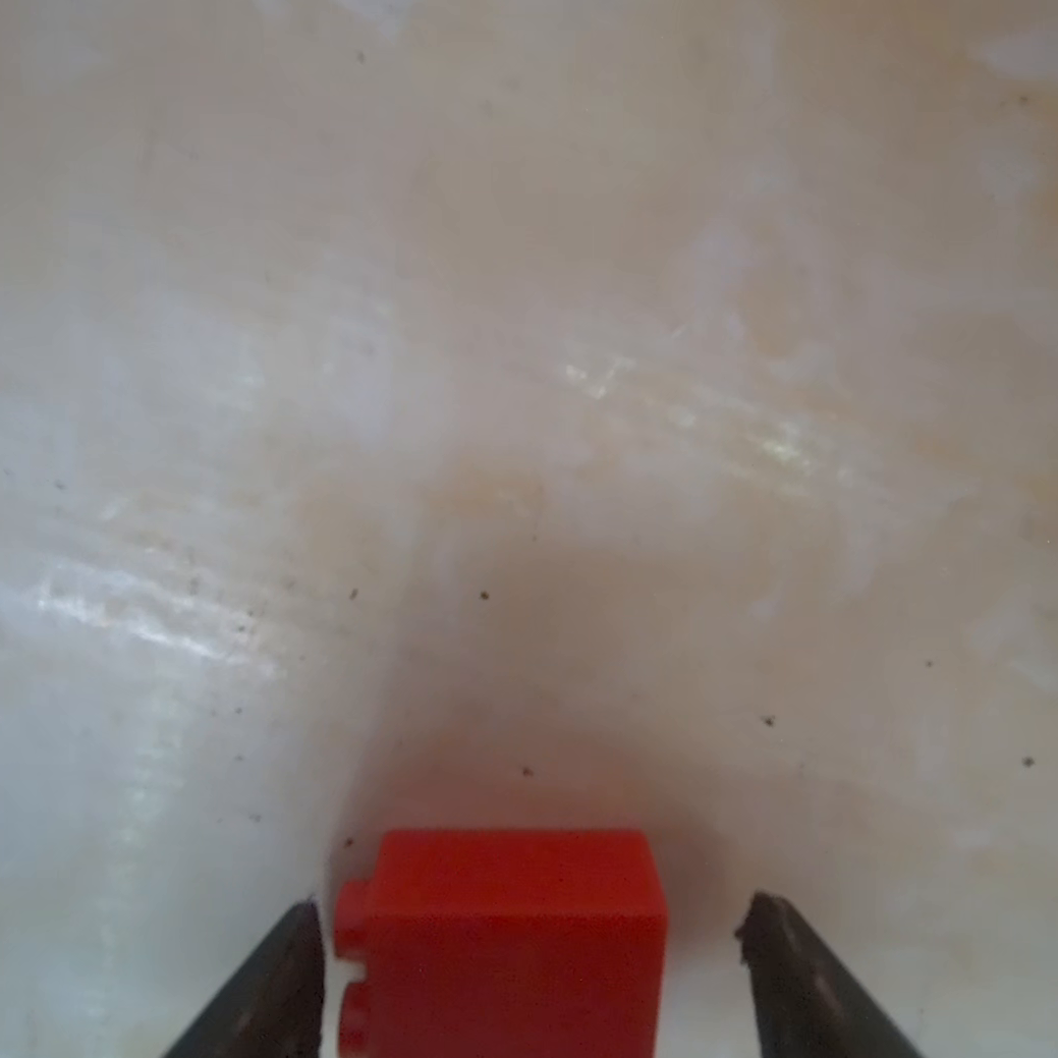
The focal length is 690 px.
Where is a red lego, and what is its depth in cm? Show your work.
Pixel: (501, 930)
Opposite edges: (366, 975), (661, 975)
Size in pixels = 661 − 366 = 295 px
Actual size ≈ 3.8 cm
Distance = focal length × actual size ÷ size in pixels = 690 × 3.8 ÷ 295 = 8.9 cm
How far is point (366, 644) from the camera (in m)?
0.09
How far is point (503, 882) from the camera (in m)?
0.09
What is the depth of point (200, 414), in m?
0.08
